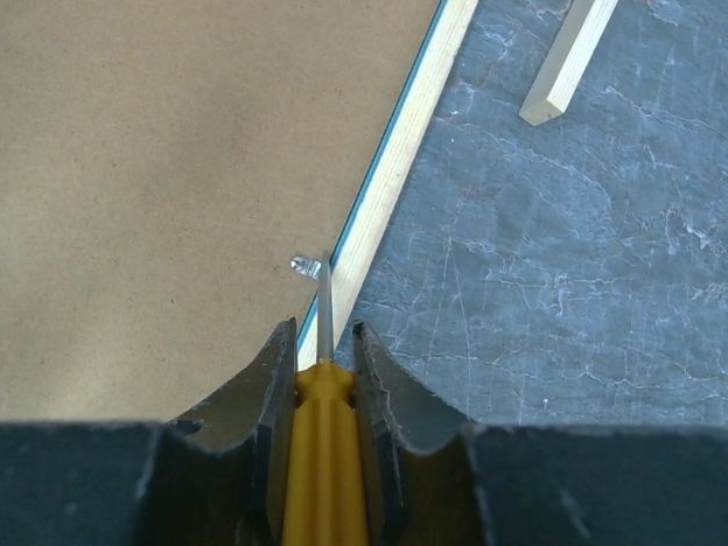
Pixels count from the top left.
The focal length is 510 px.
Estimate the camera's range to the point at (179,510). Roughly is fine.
4 cm

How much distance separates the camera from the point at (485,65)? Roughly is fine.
27 cm

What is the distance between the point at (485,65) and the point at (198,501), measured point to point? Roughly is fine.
27 cm

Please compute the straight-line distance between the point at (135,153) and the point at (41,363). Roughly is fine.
9 cm

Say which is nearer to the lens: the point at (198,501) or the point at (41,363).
The point at (198,501)

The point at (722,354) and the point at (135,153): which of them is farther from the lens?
The point at (722,354)

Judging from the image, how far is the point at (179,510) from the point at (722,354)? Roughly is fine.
37 cm

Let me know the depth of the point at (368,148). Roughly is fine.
24 cm

